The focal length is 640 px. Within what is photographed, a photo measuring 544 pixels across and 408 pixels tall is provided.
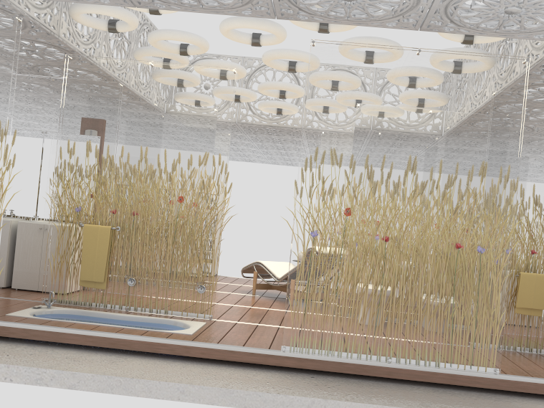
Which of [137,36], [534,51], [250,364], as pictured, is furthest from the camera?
[137,36]

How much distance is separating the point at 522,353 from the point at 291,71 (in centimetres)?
432

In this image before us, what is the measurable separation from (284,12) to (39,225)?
397 cm

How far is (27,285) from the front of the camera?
7.43m

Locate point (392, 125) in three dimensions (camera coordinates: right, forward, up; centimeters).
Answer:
(99, 522, 65)

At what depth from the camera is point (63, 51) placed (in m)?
7.50

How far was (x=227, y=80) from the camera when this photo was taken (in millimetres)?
6626

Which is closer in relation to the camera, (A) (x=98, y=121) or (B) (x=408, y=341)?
(B) (x=408, y=341)

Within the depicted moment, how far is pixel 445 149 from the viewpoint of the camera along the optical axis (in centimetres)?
518

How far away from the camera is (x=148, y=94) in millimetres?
6689

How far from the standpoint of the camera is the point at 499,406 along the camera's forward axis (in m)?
4.72

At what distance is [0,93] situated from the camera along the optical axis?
5513 mm

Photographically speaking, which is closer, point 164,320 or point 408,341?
point 408,341

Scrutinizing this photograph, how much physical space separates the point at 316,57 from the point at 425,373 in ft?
9.06

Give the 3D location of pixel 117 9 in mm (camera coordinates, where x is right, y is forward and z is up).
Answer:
(-1564, 6586, 1973)

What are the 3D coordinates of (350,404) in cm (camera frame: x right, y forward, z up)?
(56, 450, -144)

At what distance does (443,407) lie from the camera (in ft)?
15.0

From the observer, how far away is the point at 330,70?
528 cm

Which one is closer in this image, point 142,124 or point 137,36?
point 142,124

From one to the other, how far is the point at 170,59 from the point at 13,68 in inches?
129

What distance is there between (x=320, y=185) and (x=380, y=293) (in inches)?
40.2

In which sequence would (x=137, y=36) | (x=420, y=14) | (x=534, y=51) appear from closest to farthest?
(x=420, y=14) → (x=534, y=51) → (x=137, y=36)

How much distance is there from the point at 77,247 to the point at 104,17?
3.15 m
